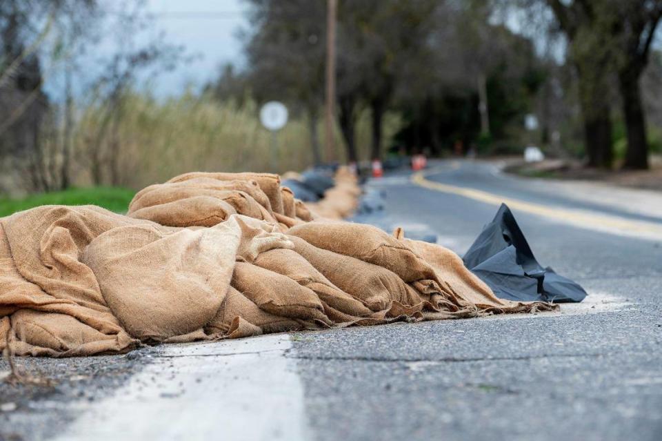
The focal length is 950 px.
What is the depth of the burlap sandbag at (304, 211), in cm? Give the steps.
Edges: (295, 199), (309, 221)
True span ≈ 19.0 cm
Span in the image = √((309 − 295)² + (221 − 199)²) = 26 px
Depth = focal length × true span ÷ span in the image = 950 × 19.0 ÷ 26 = 694.2 cm
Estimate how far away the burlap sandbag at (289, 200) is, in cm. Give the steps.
Edges: (286, 186), (291, 217)
True span ≈ 21.8 cm
Span in the image = √((291 − 286)² + (217 − 186)²) = 31 px
Depth = focal length × true span ÷ span in the image = 950 × 21.8 ÷ 31 = 668.1 cm
